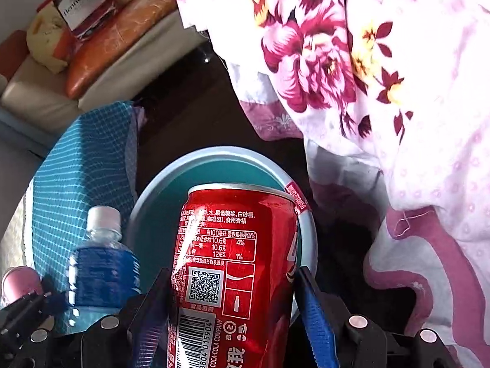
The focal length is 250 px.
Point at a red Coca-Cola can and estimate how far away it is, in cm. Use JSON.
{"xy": [235, 293], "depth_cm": 9.4}
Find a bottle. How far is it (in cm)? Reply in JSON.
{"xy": [102, 261], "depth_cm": 16.6}
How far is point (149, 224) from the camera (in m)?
0.325
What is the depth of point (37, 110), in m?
0.791
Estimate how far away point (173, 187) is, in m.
0.327
